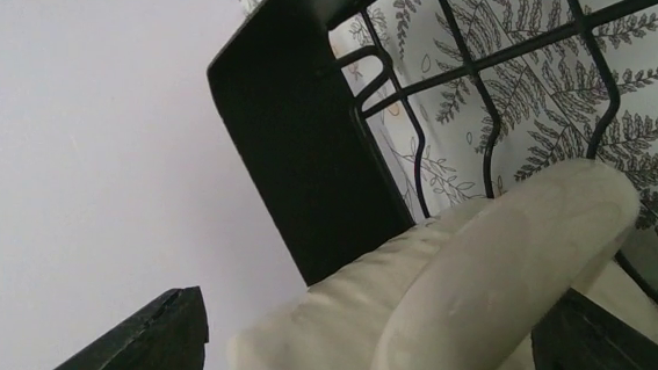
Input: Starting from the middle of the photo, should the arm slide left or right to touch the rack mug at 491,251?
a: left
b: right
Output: b: right
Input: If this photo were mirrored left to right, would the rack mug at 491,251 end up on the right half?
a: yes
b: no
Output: b: no
